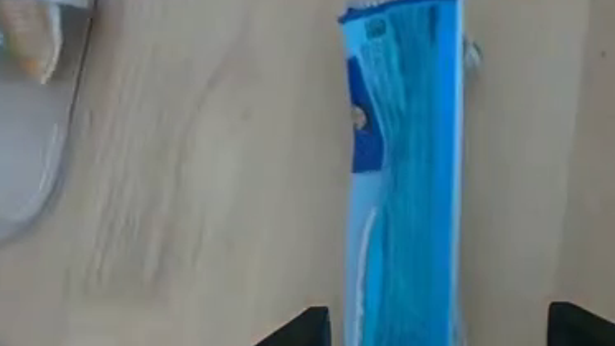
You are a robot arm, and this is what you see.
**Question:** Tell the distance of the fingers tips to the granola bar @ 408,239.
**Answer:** 29 millimetres

